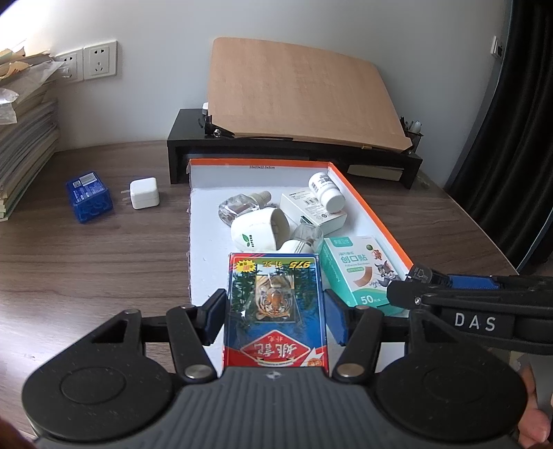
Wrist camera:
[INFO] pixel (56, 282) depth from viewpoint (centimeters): 21
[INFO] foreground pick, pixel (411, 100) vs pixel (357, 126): pixel (357, 126)
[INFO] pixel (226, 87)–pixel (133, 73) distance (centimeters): 24
